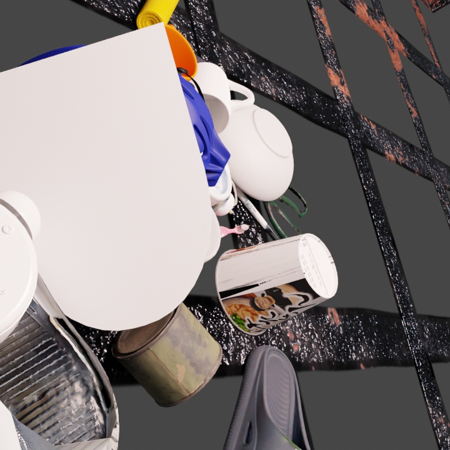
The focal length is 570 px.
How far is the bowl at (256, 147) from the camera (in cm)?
89.1
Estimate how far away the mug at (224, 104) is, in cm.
82.3
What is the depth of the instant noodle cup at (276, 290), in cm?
76.1
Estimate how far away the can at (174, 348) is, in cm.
59.2
